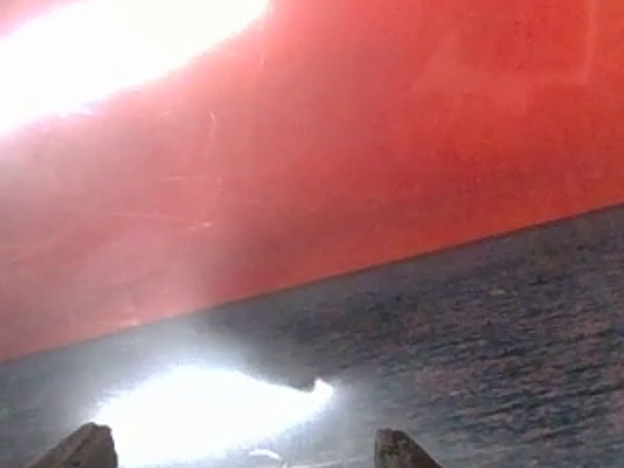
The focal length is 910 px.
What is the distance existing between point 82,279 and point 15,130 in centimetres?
3.2

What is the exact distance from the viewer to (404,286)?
0.167 m

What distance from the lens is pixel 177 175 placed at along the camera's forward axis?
0.170m

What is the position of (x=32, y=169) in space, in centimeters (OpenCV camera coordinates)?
(-5.5, -1.2, 17.6)

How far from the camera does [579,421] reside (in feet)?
0.547

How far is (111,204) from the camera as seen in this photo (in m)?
0.174

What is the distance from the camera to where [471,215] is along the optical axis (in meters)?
0.162

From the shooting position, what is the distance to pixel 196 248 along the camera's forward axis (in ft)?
0.567

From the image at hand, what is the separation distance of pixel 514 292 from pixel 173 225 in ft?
0.212

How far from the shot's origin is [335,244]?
0.549 feet

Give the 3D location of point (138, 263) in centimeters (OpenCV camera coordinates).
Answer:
(-3.4, 0.6, 17.6)

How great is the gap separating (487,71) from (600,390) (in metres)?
0.061

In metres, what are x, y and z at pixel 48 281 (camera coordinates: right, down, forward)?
(-0.054, 0.010, 0.181)

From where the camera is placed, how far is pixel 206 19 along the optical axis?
0.162 meters

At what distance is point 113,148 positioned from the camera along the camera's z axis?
171 millimetres

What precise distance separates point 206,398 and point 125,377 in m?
0.018

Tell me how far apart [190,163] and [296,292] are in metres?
0.031
